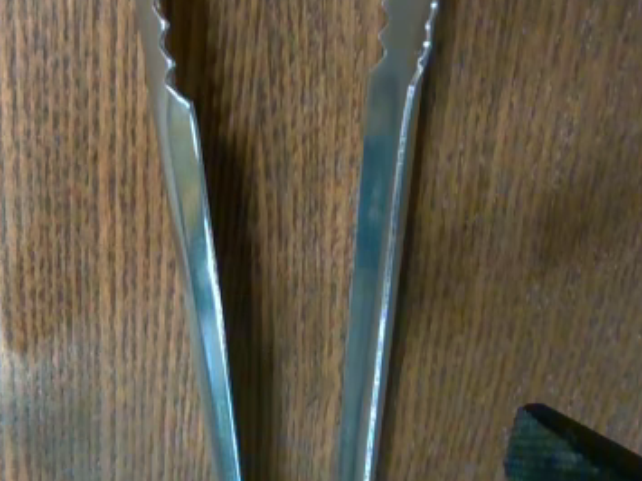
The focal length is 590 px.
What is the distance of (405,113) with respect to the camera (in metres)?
0.102

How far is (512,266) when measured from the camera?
0.120m

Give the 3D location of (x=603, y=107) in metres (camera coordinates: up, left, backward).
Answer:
(0.023, -0.049, -0.111)

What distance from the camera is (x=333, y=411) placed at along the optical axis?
12.5cm

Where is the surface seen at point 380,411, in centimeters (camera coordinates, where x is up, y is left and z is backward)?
(-3.6, -1.2, -12.7)

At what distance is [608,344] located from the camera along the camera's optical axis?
134mm

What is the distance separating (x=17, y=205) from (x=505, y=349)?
9.9cm

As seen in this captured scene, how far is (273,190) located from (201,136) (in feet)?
0.052

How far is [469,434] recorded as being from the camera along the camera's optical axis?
136 mm

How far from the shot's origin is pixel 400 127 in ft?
0.338

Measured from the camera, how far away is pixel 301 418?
0.124m

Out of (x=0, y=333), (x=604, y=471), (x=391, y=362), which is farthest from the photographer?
(x=391, y=362)

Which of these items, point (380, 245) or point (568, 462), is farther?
point (380, 245)

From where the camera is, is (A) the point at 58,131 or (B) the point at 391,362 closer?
(A) the point at 58,131

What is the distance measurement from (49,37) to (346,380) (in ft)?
0.277

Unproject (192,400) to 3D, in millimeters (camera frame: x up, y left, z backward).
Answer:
(-32, 26, -116)

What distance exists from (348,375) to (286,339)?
0.016 metres

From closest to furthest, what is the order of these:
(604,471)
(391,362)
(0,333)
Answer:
(604,471), (0,333), (391,362)

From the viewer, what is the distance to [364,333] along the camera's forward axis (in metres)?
0.118

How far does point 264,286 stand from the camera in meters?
0.109

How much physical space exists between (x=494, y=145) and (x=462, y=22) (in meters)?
0.023

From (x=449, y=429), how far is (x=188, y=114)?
0.291ft

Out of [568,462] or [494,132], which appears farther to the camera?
[494,132]
